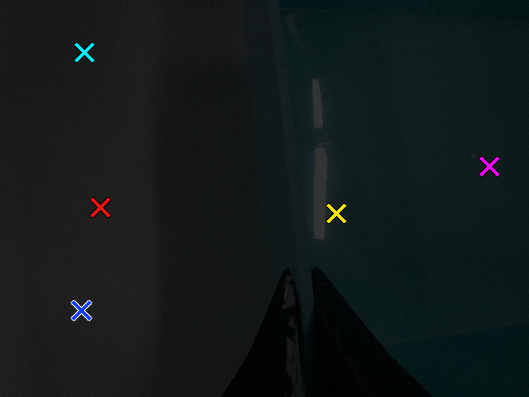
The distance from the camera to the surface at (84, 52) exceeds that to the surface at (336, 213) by 47 mm.
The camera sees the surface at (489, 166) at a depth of 230 mm.
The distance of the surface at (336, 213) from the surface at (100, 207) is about 157 mm.
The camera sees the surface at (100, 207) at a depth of 226 mm.
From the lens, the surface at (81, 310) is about 206 mm away.
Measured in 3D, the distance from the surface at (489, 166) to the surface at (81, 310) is 284 mm.
